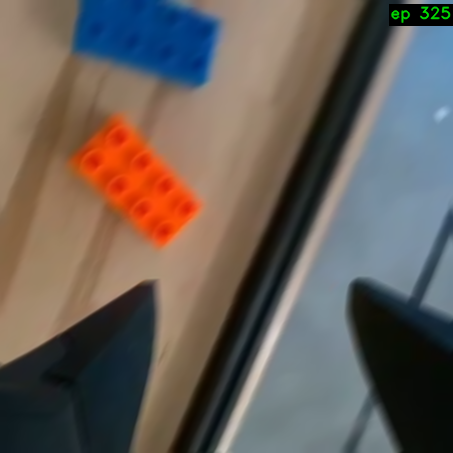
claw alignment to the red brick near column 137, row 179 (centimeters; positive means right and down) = [-5, -1]
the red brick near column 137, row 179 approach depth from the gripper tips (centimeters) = 10
